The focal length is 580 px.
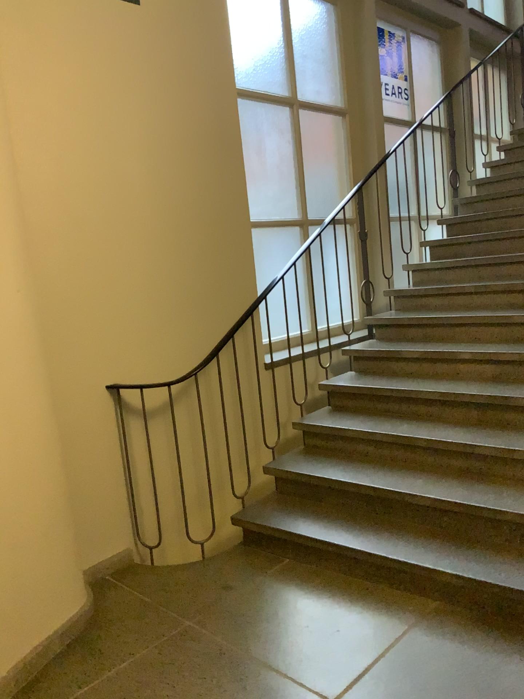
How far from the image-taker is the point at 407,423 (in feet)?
10.3

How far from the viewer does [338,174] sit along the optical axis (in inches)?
185

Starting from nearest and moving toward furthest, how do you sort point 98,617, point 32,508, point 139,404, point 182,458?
1. point 32,508
2. point 98,617
3. point 139,404
4. point 182,458

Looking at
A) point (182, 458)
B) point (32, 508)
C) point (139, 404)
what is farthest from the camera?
point (182, 458)

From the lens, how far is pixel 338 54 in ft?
14.8

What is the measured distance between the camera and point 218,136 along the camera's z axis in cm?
339

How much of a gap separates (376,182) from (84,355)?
2.85 meters

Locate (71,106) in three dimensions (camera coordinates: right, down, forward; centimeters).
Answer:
(-88, -109, 270)

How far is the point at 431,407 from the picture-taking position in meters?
3.16

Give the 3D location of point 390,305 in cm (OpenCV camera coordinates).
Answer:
(95, -26, 425)

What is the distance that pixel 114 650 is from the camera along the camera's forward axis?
2.21 m

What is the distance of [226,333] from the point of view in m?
3.04

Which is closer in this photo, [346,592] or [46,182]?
[346,592]

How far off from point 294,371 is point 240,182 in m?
1.24

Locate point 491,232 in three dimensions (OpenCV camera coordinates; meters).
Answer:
(1.66, -0.79, 4.19)

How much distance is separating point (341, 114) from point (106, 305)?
2785 mm

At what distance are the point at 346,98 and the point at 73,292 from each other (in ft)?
9.80

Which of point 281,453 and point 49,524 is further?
point 281,453

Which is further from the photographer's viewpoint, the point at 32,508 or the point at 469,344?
the point at 469,344

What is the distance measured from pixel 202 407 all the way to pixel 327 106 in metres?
2.64

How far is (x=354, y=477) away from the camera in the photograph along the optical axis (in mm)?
2928

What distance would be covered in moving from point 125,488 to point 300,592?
3.35 feet

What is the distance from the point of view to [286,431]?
12.2 feet
